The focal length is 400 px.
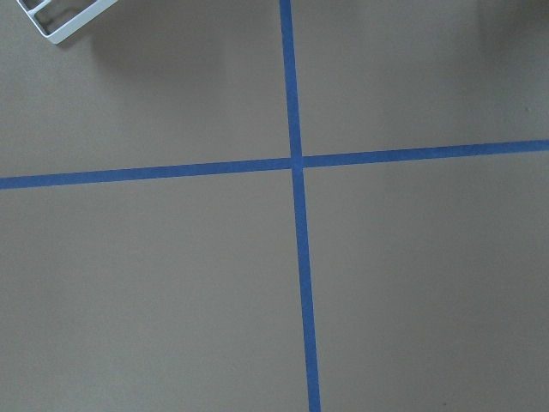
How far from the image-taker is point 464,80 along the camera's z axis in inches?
13.74

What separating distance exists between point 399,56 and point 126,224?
0.279 metres

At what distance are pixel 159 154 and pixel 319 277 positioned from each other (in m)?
0.175

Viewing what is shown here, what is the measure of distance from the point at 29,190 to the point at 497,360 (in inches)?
17.04

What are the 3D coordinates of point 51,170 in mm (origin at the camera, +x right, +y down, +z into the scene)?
(-195, -33, 347)

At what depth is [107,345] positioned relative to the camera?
34.4 cm

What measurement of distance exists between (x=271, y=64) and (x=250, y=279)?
7.39 inches

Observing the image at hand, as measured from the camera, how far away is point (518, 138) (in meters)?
0.348

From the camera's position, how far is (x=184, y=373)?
0.344 meters

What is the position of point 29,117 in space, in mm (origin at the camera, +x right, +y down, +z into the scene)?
(-214, -80, 347)

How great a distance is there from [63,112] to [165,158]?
9.8cm

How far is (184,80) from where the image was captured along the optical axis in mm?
348

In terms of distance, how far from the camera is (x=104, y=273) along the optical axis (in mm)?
345

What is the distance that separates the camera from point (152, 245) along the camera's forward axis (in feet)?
1.134

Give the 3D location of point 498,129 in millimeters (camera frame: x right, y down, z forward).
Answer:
(196, -69, 348)

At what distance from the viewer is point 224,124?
34.8cm

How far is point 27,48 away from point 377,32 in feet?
1.008

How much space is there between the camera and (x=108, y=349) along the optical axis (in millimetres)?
344
